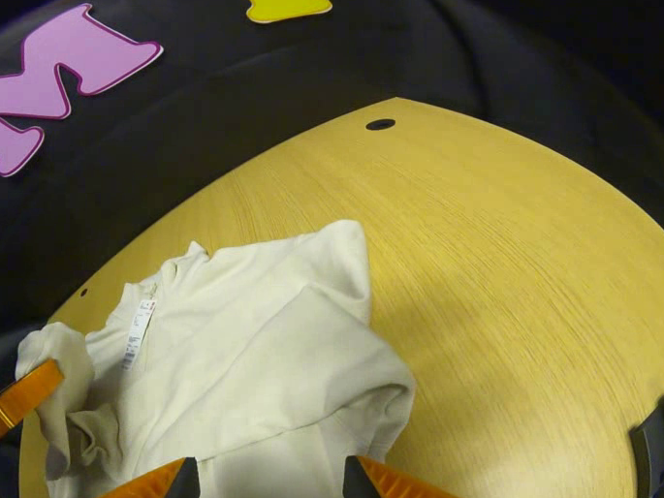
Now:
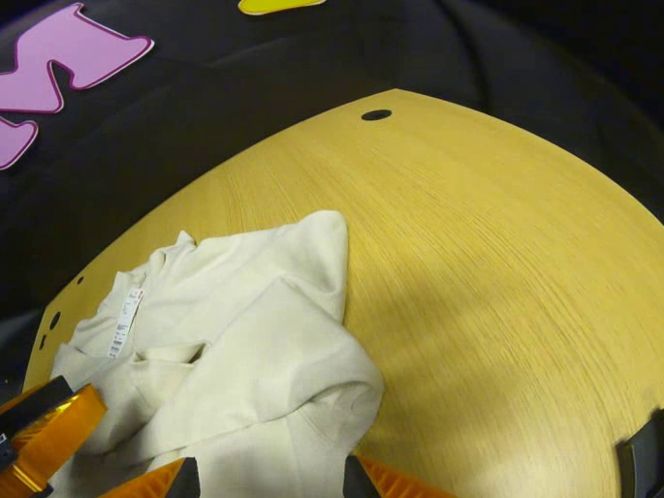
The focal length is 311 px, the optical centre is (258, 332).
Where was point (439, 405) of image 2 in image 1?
[466, 403]
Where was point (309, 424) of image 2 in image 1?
[344, 429]
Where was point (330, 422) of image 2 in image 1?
[364, 426]
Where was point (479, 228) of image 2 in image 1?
[489, 234]
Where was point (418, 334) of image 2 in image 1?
[441, 337]
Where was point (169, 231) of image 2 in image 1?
[177, 241]
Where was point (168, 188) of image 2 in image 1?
[173, 199]
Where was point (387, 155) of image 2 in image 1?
[395, 164]
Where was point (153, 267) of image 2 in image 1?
[164, 278]
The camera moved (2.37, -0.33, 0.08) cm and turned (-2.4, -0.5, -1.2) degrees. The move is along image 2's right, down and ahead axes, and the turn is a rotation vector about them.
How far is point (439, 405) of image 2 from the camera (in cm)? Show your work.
In image 1: (466, 403)
Lens distortion: too large to triangulate
Depth ≈ 17.0 cm
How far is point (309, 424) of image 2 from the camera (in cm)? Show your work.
In image 1: (344, 429)
Lens distortion: too large to triangulate
Depth ≈ 20.2 cm
